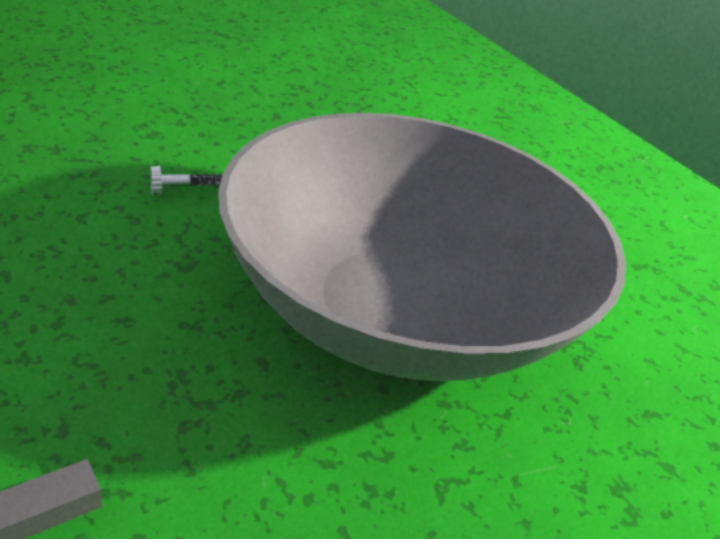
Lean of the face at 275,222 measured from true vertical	40 deg
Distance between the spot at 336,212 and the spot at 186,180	0.075 meters
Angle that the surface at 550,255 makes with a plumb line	36 deg
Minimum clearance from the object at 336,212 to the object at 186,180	0.043 meters
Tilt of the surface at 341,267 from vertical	89 deg
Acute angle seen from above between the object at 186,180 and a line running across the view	17 deg
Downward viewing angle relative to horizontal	38 deg
